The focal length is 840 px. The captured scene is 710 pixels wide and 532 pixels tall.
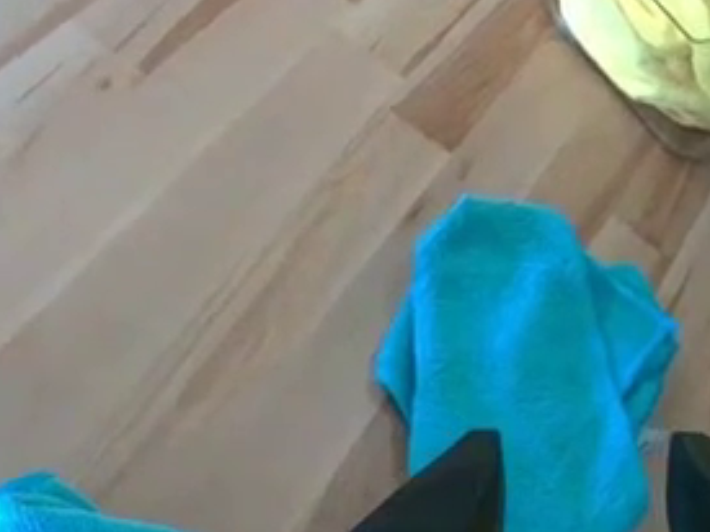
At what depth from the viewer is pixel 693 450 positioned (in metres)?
0.090

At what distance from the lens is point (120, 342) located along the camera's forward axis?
1.210ft

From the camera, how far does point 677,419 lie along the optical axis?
0.402 metres

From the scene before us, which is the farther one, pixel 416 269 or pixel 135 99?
pixel 135 99

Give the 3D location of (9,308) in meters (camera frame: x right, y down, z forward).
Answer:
(-0.135, 0.018, 0.367)

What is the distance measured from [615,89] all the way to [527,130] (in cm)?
7.3

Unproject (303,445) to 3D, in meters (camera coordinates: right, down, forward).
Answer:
(-0.021, 0.077, 0.363)

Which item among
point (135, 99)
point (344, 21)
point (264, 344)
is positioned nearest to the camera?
point (264, 344)

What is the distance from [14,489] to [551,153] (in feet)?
0.994

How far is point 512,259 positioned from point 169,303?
0.155m

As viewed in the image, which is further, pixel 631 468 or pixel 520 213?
pixel 520 213

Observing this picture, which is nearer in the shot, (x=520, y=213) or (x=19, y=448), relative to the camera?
(x=19, y=448)

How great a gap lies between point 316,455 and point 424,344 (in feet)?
0.218

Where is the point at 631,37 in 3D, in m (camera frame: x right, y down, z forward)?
(0.152, -0.127, 0.451)

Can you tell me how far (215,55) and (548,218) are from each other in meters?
0.183

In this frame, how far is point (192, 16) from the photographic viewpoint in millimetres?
447

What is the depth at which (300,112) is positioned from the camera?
0.436m

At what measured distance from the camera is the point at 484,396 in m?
0.362

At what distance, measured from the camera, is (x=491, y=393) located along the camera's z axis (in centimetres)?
36.3

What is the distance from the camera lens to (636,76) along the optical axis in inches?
18.35

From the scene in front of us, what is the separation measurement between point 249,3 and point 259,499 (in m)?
0.254

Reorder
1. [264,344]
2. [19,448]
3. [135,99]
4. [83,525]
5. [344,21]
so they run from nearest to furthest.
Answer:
[83,525] < [19,448] < [264,344] < [135,99] < [344,21]

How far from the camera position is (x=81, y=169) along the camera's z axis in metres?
0.400
